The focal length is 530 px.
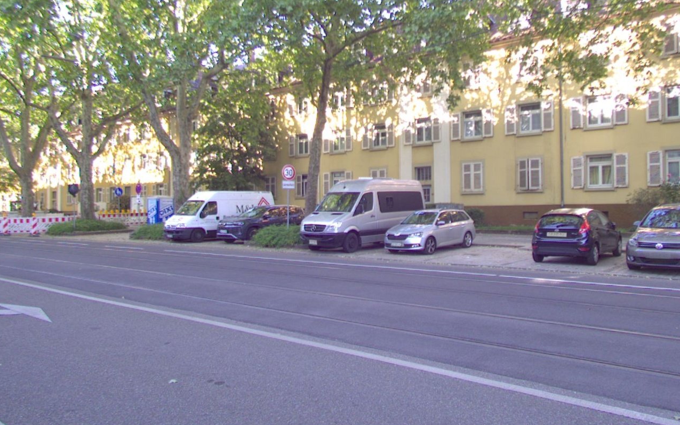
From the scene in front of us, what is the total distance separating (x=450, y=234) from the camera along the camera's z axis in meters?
18.3

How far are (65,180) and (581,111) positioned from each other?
192 feet

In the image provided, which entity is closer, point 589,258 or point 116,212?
point 589,258

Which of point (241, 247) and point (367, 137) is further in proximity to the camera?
point (367, 137)

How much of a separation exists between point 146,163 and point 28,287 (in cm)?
4366

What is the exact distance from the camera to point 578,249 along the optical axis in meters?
13.6

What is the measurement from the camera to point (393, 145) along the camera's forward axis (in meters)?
33.4

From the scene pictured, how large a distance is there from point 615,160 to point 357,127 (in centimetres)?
1629

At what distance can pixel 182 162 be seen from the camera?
28.3 metres

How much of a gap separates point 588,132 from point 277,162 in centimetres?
2261

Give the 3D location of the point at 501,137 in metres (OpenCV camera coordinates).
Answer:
(8.88, -3.98, 28.71)

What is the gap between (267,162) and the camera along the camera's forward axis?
124 feet

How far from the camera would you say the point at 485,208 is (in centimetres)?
2932

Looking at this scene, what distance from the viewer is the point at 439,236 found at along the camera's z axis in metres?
17.9

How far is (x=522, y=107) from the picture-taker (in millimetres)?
28154

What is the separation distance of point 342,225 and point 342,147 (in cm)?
1923

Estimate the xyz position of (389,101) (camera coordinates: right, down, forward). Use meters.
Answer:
(3.18, -6.89, 33.55)

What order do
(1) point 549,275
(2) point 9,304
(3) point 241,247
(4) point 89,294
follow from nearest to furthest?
1. (2) point 9,304
2. (4) point 89,294
3. (1) point 549,275
4. (3) point 241,247

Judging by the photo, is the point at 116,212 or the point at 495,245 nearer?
the point at 495,245

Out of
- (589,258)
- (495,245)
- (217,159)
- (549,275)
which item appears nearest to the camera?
(549,275)

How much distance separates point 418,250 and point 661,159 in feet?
46.2

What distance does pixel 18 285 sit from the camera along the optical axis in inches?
434

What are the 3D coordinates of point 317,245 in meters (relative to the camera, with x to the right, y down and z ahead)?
(-0.76, 1.10, 18.37)
